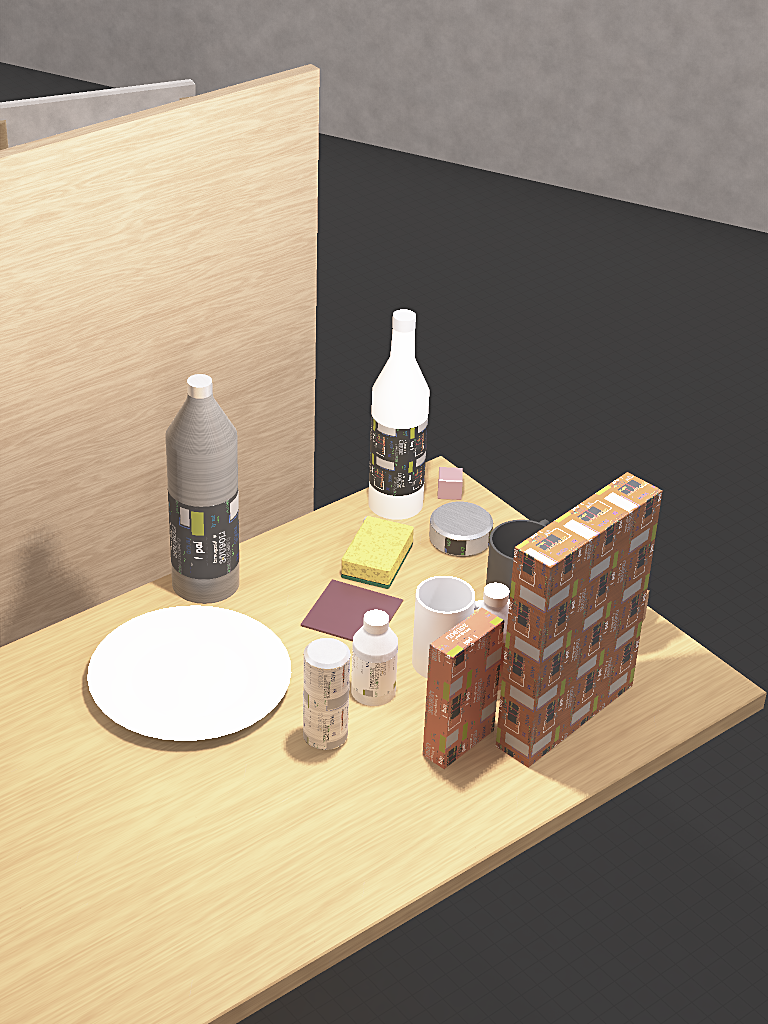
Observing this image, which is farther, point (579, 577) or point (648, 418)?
point (648, 418)

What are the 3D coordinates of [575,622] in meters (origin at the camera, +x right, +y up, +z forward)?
(0.215, -0.124, 2.058)

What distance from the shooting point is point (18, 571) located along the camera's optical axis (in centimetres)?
266.7

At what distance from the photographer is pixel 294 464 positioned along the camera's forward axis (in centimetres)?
293.1

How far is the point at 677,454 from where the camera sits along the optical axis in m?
4.188

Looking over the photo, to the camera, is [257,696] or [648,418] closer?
[257,696]

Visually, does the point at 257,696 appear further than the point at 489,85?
No

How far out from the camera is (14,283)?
2.409 metres

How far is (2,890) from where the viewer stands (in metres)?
1.958

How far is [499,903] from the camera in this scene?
121.85 inches

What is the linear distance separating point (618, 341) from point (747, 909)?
1841 millimetres

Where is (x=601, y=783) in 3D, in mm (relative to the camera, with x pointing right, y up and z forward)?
(251, -314, 2117)

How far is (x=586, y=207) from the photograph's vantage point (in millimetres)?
5159

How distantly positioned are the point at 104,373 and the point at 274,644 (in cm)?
54.3

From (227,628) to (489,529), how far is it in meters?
0.389

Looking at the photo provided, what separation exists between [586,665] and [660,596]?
1676 mm

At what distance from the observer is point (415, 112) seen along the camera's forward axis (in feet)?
17.448

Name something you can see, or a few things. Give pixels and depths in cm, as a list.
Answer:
- box (462, 687): 207.2 cm
